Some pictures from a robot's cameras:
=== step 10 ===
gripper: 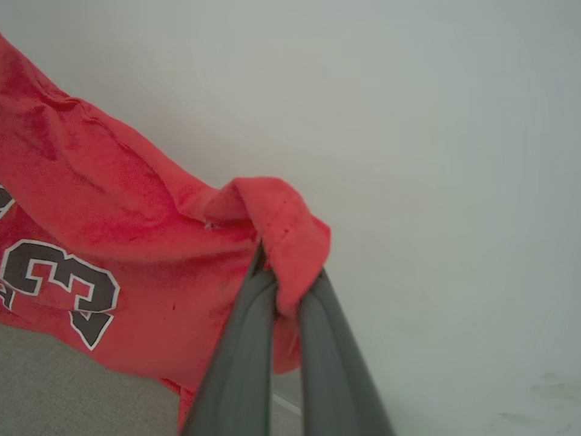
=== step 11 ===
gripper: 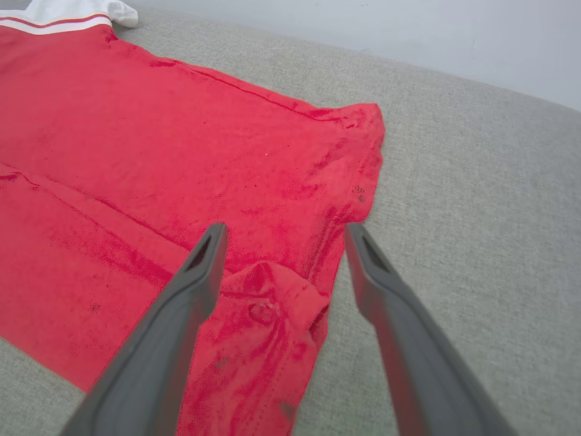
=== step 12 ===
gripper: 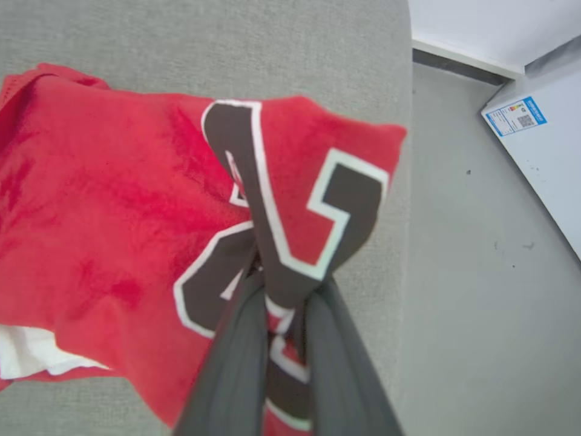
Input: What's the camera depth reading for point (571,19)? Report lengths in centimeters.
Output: 51.8cm.
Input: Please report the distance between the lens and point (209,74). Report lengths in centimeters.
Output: 19.6cm.
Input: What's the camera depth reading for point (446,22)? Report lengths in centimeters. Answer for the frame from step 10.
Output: 19.2cm.
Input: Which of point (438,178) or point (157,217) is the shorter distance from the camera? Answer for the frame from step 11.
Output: Point (157,217).
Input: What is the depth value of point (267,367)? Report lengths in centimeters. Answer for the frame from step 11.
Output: 14.5cm.
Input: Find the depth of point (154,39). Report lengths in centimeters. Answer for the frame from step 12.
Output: 18.6cm.
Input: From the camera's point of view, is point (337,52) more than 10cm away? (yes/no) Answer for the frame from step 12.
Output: Yes.
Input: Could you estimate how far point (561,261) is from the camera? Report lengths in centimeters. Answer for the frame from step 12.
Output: 79.2cm.
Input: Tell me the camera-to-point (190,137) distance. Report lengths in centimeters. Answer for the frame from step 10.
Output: 28.7cm.
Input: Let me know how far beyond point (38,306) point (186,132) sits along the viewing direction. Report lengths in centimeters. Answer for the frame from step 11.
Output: 6.8cm.
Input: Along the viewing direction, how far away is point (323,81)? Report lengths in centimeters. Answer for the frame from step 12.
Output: 22.2cm.
